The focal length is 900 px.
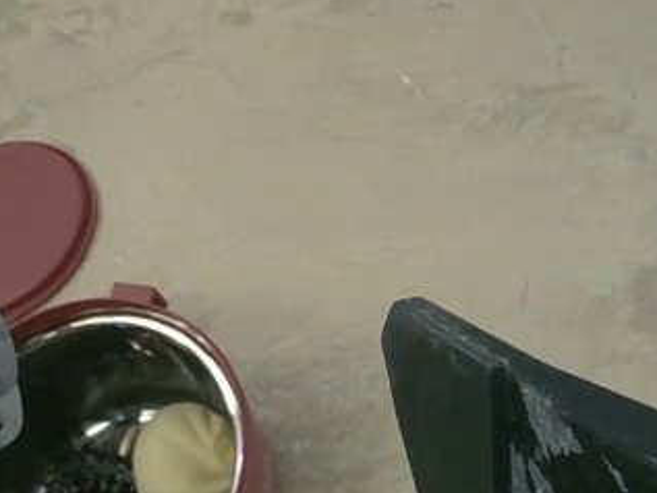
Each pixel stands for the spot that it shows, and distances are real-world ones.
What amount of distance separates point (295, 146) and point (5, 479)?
27.6cm

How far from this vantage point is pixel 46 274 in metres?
0.520

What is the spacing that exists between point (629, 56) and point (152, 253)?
0.303m

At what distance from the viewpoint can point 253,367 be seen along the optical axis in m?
0.487

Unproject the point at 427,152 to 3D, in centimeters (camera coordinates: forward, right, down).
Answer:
(55.0, 5.6, -5.6)

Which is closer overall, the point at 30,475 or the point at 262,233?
the point at 30,475

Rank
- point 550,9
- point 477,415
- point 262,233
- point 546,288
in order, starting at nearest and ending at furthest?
point 477,415, point 546,288, point 262,233, point 550,9

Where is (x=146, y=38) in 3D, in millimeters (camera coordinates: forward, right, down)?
(658, -137, -157)

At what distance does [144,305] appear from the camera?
394 mm

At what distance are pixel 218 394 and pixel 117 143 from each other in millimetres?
282

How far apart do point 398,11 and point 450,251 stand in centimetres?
20.3

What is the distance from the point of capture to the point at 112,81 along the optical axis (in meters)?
0.647

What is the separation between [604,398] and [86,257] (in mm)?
479

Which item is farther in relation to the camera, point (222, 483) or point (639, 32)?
point (639, 32)

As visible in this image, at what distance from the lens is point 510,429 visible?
0.108 metres

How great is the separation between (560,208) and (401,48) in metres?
0.163

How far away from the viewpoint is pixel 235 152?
58.0 centimetres

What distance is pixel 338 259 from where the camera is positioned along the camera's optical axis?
20.35 inches

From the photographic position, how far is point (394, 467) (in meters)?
0.443

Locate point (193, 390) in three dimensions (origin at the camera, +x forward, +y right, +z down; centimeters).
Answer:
(40.3, -6.1, 6.4)

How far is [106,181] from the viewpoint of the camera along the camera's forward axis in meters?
0.590

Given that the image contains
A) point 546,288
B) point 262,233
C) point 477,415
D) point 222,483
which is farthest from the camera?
point 262,233

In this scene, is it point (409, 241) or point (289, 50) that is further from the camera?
point (289, 50)
